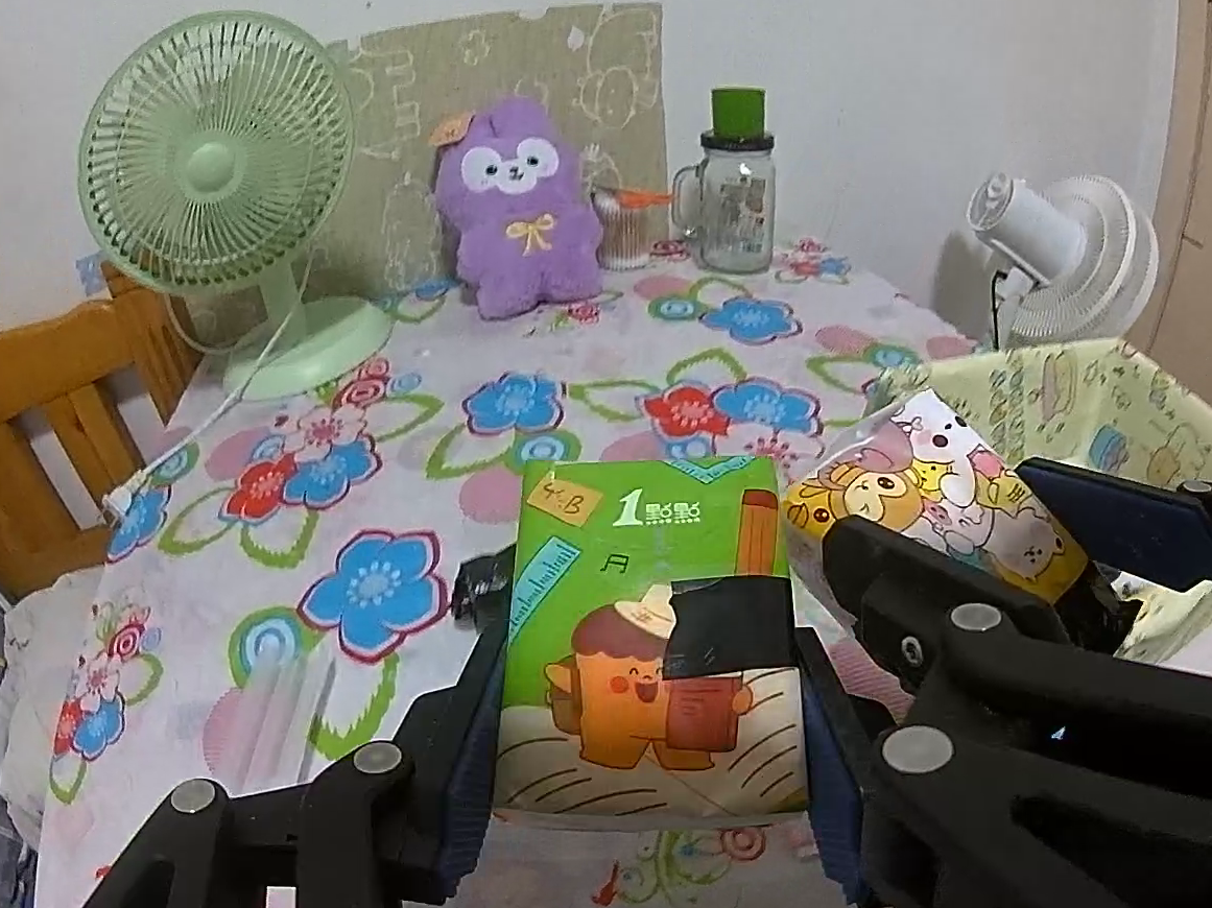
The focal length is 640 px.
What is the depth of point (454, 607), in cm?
27.8
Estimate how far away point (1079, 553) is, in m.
0.114
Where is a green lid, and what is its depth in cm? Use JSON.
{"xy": [739, 106], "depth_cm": 53.1}
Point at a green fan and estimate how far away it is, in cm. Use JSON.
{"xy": [217, 144], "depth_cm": 32.0}
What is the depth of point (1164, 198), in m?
0.879
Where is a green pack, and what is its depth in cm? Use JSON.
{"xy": [651, 687], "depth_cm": 10.0}
